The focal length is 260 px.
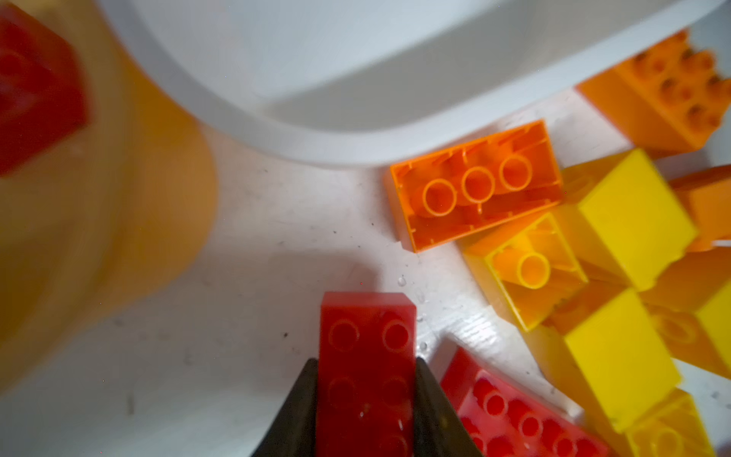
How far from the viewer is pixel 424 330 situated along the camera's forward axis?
11.5 cm

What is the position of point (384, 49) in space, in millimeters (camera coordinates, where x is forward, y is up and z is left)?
(113, 72, -9)

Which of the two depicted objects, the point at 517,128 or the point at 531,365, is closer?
the point at 517,128

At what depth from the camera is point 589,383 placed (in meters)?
0.089

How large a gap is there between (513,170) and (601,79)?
62 millimetres

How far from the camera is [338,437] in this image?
7.7 cm

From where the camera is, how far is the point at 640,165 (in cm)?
9.3

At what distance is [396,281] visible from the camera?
0.115m

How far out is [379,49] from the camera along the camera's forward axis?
0.371ft

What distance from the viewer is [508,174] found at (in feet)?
0.335

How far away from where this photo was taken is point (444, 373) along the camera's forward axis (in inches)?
4.56

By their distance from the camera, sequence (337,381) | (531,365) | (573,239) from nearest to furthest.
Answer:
(337,381)
(573,239)
(531,365)

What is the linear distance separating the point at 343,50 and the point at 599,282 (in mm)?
136

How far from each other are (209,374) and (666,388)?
0.175 m

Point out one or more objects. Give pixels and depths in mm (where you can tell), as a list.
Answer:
- white tray (316, 146): 48 mm
- yellow tray (118, 237)
- red brick (366, 329): 78 mm

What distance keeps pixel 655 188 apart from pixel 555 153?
0.039m

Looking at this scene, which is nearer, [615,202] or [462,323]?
[615,202]

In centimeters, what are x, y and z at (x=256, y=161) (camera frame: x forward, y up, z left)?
(11.0, 2.5, 4.6)
